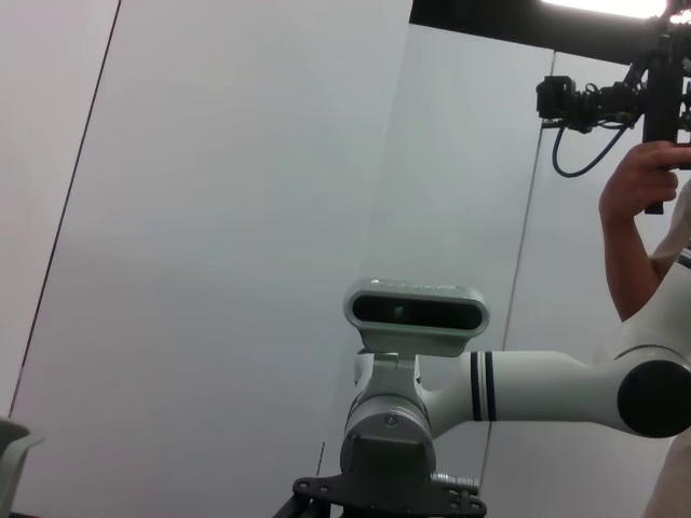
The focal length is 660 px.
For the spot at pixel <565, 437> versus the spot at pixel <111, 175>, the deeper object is the spot at pixel <565, 437>.
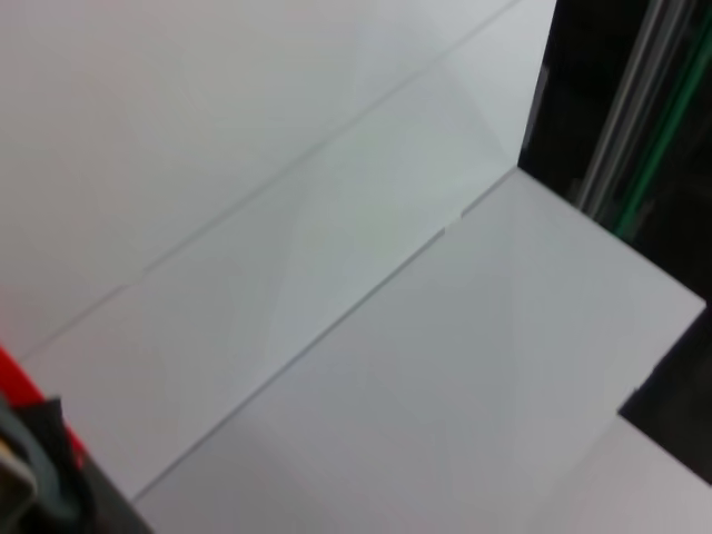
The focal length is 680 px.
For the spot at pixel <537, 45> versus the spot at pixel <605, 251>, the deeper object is the spot at pixel <605, 251>.
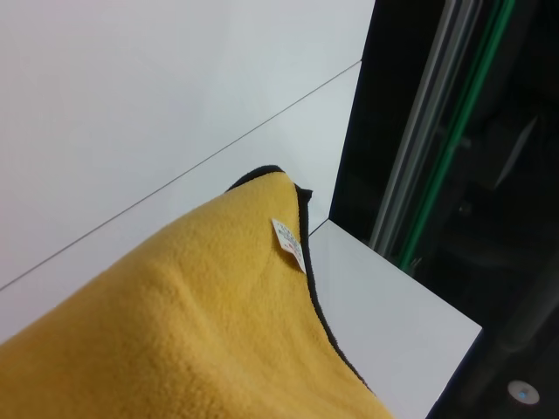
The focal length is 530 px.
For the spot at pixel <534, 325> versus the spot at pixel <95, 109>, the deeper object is the spot at pixel <534, 325>.
